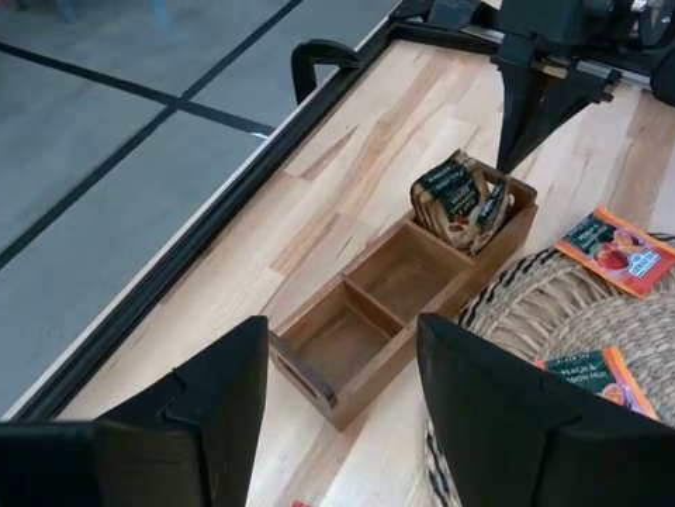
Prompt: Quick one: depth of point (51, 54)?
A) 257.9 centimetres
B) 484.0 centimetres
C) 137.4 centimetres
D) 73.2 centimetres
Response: A

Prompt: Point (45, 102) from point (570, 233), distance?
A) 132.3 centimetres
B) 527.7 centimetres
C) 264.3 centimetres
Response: C

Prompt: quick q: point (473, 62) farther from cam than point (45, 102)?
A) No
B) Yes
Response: A

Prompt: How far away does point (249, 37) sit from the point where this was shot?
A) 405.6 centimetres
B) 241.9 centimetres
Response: B

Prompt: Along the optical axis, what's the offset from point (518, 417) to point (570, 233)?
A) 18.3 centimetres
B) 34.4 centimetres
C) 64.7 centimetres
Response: B

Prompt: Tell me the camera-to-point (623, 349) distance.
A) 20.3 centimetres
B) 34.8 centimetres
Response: B

